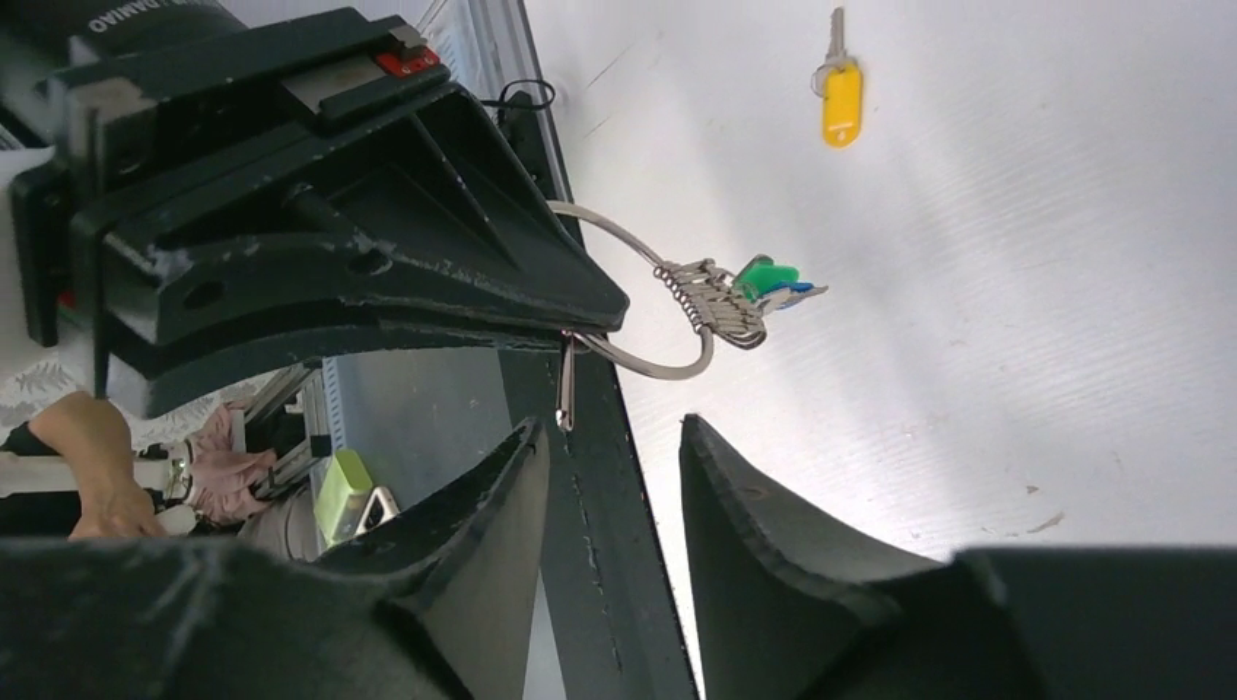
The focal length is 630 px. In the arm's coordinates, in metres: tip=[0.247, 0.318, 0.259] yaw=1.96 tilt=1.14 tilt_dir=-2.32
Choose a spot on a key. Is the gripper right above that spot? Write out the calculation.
Key: at (839, 76)
Where the gripper would land: (932, 420)
Error right in the picture ≈ -0.040 m
Error up in the picture ≈ 0.201 m
Picture right, in the arm's axes = (cos(yaw), sin(yaw)) = (cos(1.96), sin(1.96)) = (-0.379, 0.925)
Picture up, in the arm's axes = (-sin(yaw), cos(yaw)) = (-0.925, -0.379)
Move = error right × picture right + error up × picture up = -0.040 × (-0.379, 0.925) + 0.201 × (-0.925, -0.379) = (-0.171, -0.113) m
Target = tip + move = (0.247, 0.318) + (-0.171, -0.113) = (0.076, 0.205) m
Length of the move = √((-0.171)² + (-0.113)²) = 0.205 m
Lined up (within 0.02 m)? 0.205 ≥ 0.02, so no
